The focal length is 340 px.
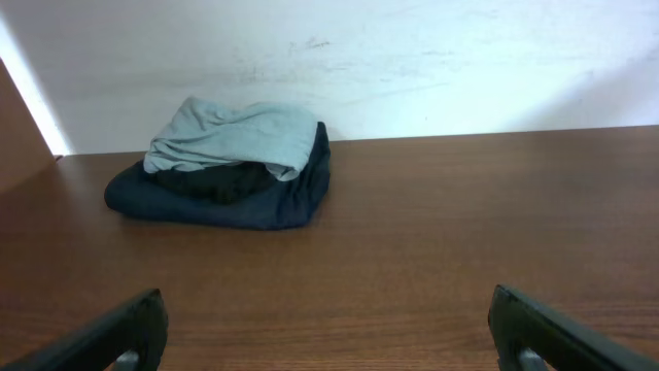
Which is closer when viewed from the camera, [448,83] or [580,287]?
[580,287]

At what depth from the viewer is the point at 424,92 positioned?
578 mm

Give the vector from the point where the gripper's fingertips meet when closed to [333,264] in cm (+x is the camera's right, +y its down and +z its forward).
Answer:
(0.3, 4.7, 25.1)

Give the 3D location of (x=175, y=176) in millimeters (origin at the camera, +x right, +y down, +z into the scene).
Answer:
(-196, -12, 421)

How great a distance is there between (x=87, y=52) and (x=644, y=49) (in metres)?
0.918

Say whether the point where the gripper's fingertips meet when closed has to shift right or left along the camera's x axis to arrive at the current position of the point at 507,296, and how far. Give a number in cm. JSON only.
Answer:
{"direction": "right", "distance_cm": 4.7}

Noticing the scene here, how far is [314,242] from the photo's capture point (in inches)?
14.86

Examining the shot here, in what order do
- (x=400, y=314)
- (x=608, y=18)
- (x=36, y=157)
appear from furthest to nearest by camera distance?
(x=36, y=157)
(x=608, y=18)
(x=400, y=314)

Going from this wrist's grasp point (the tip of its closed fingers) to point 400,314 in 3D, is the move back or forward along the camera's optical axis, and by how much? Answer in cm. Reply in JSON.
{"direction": "forward", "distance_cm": 19.3}

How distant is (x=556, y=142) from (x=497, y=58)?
17.2 centimetres

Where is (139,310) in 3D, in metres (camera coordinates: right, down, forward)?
(-0.048, 0.031, 0.082)

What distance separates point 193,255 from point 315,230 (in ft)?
0.463

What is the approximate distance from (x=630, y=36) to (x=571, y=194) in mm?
312

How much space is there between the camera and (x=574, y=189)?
43.3 centimetres

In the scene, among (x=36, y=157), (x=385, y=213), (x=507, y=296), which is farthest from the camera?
(x=36, y=157)

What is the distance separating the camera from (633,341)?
0.827 ft

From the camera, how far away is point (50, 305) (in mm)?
326

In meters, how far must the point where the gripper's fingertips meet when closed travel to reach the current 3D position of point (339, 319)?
0.209

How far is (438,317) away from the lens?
0.283 meters

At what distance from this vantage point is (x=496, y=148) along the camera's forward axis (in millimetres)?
550

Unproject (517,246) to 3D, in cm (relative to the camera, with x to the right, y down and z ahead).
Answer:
(19.6, 6.3, 34.9)

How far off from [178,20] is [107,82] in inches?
7.13

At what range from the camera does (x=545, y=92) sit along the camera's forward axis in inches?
22.43

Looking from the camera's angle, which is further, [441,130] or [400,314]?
[441,130]

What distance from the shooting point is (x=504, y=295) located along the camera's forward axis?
0.088 meters

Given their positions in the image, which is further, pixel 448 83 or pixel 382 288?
pixel 448 83

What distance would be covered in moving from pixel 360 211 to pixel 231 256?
164 mm
